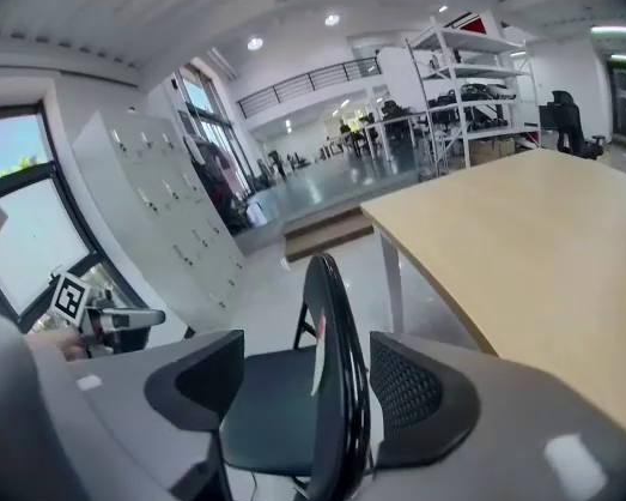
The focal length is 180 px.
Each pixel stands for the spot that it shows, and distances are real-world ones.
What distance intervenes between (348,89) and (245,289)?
6332mm

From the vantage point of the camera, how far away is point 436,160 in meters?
2.046

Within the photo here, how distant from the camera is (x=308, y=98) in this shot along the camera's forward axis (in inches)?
177.51

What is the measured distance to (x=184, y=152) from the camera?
142.3 cm

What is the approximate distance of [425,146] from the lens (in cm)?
212.9

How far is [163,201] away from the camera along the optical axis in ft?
3.447

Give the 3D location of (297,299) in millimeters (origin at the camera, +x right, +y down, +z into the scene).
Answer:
(-122, 386, 1416)

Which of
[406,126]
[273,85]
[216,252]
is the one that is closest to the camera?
[216,252]

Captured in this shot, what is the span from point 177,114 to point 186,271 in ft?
8.759

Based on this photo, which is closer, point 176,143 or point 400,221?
point 400,221

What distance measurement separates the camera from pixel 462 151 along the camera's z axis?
1.937 m

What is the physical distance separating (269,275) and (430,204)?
1661 mm

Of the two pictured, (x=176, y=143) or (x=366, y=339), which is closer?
(x=366, y=339)

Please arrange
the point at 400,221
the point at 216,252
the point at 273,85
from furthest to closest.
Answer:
the point at 273,85, the point at 216,252, the point at 400,221

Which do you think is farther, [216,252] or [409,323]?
[216,252]

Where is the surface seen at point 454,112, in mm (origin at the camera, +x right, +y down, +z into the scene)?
(3528, -3350, 3150)

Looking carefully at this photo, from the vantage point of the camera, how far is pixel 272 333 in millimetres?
1198

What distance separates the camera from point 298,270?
172.8cm

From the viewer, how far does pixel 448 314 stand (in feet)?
2.844

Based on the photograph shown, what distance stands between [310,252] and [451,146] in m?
2.457

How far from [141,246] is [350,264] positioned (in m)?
1.620

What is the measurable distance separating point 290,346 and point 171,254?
1.009 meters

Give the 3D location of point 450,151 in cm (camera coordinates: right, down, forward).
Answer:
(194.4, -135.9, 201.0)
